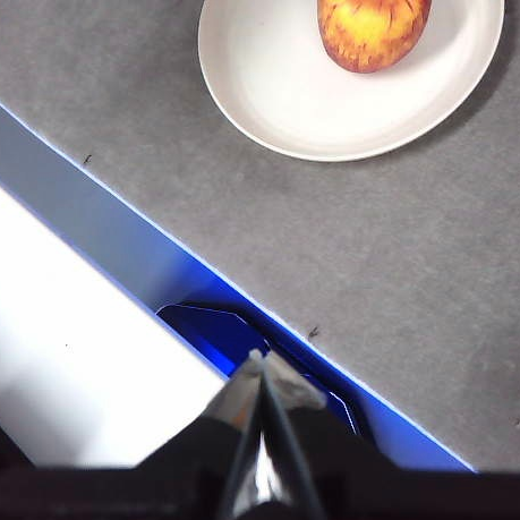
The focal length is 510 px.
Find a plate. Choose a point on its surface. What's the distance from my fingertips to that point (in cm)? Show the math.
Where the fingertips would meet: pixel (263, 368), depth ≈ 13.4 cm
Plate: pixel (289, 92), depth ≈ 36.1 cm
Ahead = object depth − fingertip depth = 36.1 − 13.4 = 22.7 cm
Right of the fingertips ≈ 1.8 cm
Down from the fingertips ≈ -15.2 cm
Total distance = √(ahead² + right² + down²) = √(22.7² + 1.8² + (-15.2)²) = 27.4 cm
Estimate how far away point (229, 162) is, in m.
0.36
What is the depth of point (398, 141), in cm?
32.4
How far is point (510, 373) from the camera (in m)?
0.30
